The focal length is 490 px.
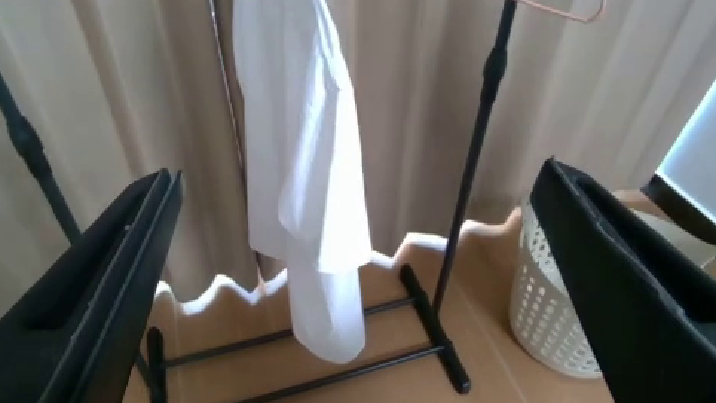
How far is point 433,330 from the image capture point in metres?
1.386

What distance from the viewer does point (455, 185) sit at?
1463 millimetres

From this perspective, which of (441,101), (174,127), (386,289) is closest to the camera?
(174,127)

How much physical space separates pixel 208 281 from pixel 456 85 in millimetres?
880

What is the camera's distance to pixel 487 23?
1.098m

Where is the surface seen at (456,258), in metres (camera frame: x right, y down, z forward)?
(0.318, 0.184, 1.617)

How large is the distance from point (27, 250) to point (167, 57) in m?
0.617

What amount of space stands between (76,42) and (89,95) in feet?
0.356

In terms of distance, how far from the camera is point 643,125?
155.5 centimetres

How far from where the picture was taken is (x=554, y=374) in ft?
4.365

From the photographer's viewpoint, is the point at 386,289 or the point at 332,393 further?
the point at 386,289

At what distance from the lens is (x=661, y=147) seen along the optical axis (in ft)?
5.501

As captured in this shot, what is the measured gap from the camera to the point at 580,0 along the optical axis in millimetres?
1128

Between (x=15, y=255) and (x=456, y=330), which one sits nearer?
(x=15, y=255)

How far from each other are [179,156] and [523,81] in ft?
2.813

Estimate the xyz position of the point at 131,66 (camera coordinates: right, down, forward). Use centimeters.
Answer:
(-42.7, -25.5, 88.3)

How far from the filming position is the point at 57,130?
920 millimetres

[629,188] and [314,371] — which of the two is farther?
[629,188]

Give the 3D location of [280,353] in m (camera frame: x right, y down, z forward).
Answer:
(-0.218, 0.420, 1.333)

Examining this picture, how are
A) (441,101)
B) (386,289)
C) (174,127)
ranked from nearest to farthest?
(174,127), (441,101), (386,289)

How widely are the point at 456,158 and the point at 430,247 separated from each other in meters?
0.379

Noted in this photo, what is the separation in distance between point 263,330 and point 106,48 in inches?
34.02

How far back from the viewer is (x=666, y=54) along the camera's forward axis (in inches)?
53.43
